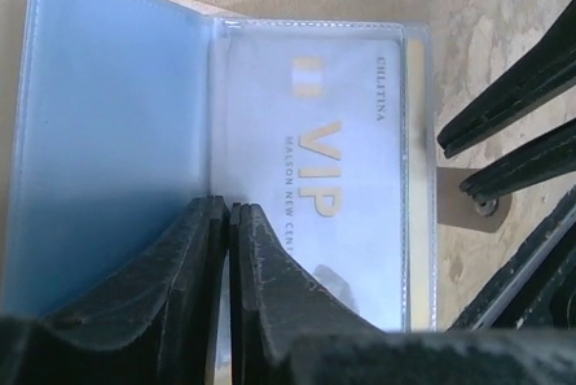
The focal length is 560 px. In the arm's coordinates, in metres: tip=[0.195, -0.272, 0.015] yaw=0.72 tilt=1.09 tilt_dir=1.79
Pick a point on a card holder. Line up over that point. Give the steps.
Card holder: at (183, 104)
Spot straight below the gripper: (225, 213)
Offset right in the picture ~ -0.013 m
Offset up in the picture ~ 0.027 m
Picture right, in the arm's axes = (cos(yaw), sin(yaw)) = (cos(0.72), sin(0.72)) = (0.752, 0.659)
Picture up, in the arm's axes = (-sin(yaw), cos(yaw)) = (-0.659, 0.752)
Move = offset right * picture right + offset up * picture up = -0.013 * (0.752, 0.659) + 0.027 * (-0.659, 0.752) = (-0.028, 0.012) m
Target = tip + move = (0.195, -0.272) + (-0.028, 0.012) = (0.167, -0.260) m
Distance to move = sqrt((-0.028)**2 + 0.012**2) = 0.030 m
Lined up before moving (within 0.02 m)? 0.030 >= 0.02, so no
